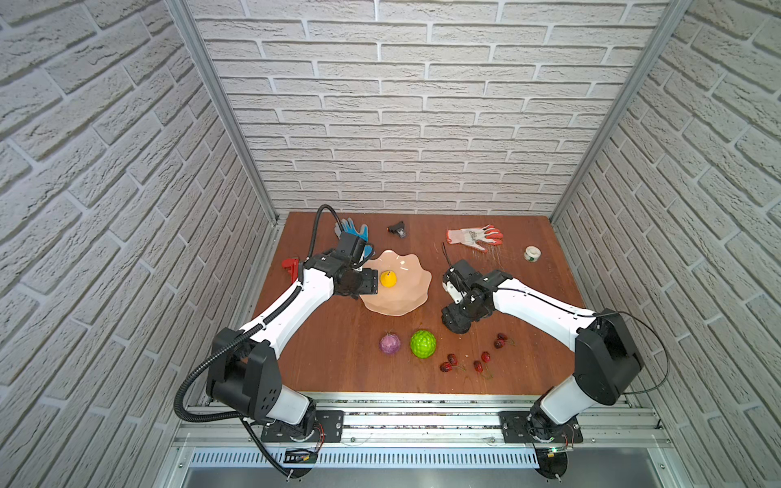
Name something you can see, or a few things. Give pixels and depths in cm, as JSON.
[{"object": "green bumpy fake fruit", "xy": [423, 343], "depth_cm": 83.2}, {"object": "red white work glove", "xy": [471, 237], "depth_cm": 117.9}, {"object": "white tape roll", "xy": [531, 253], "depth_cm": 111.0}, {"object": "fake cherry pair", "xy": [501, 338], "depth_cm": 89.6}, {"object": "aluminium rail frame", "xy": [376, 440], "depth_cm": 74.3}]
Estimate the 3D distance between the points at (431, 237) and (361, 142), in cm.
44.8
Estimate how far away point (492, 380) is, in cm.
83.6
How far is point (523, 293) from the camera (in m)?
0.575
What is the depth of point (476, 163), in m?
1.099
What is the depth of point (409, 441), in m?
0.746
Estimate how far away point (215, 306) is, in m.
0.890
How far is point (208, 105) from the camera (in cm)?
85.4
